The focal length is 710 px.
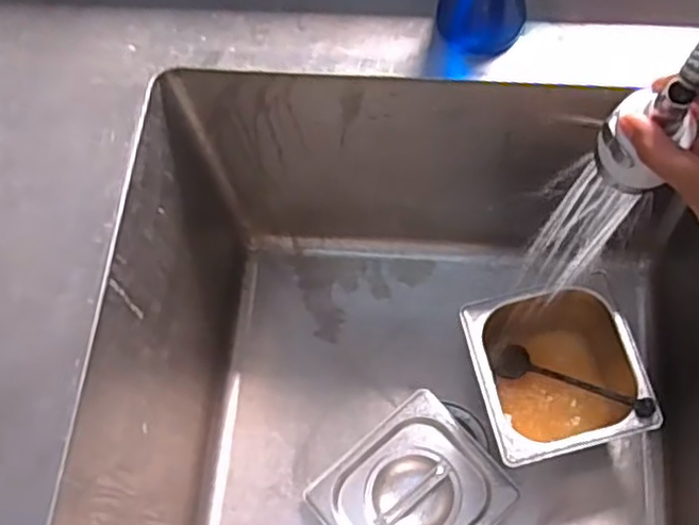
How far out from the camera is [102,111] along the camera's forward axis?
0.641 meters

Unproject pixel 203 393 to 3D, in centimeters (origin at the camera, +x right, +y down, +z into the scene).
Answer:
(-15.9, 14.7, 80.7)

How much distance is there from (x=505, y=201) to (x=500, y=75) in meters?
0.189

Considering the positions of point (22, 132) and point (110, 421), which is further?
point (22, 132)

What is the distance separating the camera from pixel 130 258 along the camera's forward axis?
614 millimetres

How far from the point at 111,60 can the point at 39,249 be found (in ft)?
0.603

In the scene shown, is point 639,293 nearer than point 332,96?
No

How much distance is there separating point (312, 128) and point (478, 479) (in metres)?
0.400

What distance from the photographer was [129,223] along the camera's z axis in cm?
60.8

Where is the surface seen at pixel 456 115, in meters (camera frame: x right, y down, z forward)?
(0.101, -0.133, 0.670)

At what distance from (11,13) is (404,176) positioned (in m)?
0.384

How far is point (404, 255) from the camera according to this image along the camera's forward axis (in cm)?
90.7

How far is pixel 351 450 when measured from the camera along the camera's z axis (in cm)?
78.6

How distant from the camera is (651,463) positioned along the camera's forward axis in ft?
2.405

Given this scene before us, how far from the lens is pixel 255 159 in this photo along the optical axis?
0.774 metres

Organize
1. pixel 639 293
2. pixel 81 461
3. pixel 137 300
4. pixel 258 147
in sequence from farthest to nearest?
pixel 639 293 → pixel 258 147 → pixel 137 300 → pixel 81 461

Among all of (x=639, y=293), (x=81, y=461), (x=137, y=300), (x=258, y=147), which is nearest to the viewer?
(x=81, y=461)

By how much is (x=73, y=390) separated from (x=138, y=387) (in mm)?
109

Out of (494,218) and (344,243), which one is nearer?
(494,218)

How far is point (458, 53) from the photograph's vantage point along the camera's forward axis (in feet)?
2.093

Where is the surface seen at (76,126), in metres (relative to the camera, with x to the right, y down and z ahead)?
(-0.219, -0.107, 0.637)

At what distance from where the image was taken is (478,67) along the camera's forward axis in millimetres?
631

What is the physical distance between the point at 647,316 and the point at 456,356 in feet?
0.774
